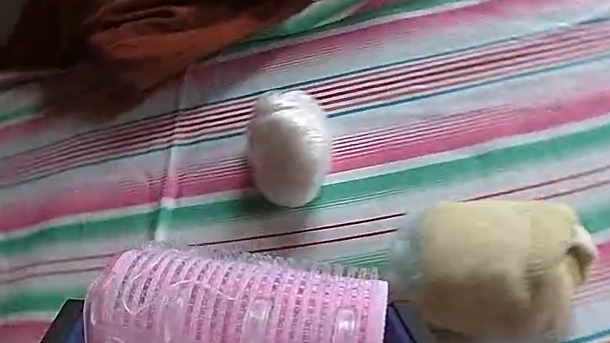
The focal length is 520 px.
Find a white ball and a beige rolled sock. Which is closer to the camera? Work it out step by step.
White ball: at (289, 148), depth ≈ 24.0 cm
Beige rolled sock: at (501, 272), depth ≈ 15.8 cm
Compare the depths: 15.8 < 24.0
Closer to the camera: beige rolled sock
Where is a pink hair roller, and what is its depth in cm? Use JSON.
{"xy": [237, 339], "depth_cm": 10.7}
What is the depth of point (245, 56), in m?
0.343
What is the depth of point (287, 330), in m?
0.105
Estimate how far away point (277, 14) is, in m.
0.332
